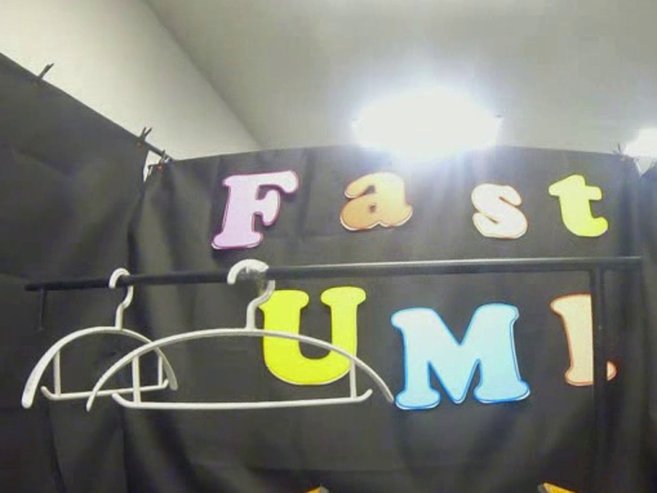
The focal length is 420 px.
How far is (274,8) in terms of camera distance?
195.2 centimetres

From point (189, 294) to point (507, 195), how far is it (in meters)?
1.095

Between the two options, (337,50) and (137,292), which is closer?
(137,292)

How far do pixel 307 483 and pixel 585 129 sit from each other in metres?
3.386

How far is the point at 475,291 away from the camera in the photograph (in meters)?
1.095

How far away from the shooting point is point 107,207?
52.28 inches

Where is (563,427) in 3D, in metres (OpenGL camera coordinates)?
(0.580, -0.520, -0.830)

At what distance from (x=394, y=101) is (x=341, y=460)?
2.731 m

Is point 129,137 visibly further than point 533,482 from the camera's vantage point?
Yes

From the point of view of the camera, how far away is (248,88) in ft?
9.031

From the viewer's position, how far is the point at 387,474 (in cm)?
88.4

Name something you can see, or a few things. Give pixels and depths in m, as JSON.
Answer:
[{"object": "rail", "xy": [331, 272], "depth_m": 0.478}]

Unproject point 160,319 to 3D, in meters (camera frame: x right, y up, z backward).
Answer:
(-0.557, -0.242, -1.258)

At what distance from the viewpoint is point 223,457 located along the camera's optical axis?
1014mm

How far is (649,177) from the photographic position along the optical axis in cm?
107.8

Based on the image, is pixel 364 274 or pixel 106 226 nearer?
pixel 364 274

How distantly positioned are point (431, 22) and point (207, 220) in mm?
1731

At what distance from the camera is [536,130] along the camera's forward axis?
3001 mm
